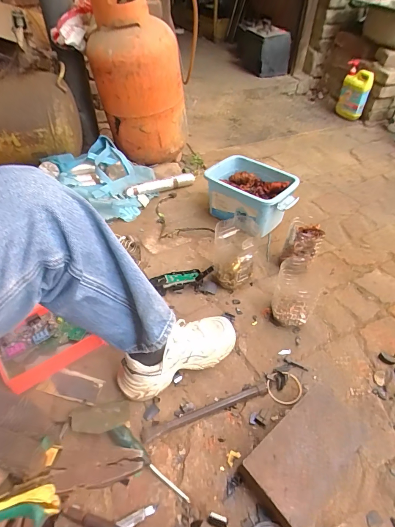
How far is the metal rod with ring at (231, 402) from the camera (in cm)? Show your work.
Edges: (142, 443), (295, 375)
Physical size ~ 33.3 cm
Size in the image = sqrt((295 - 142)**2 + (443 - 375)**2) = 167 px
Focal length ~ 320 px
Depth = focal length * physical size / size in the image = 320 * 33.3 / 167 = 63.8 cm
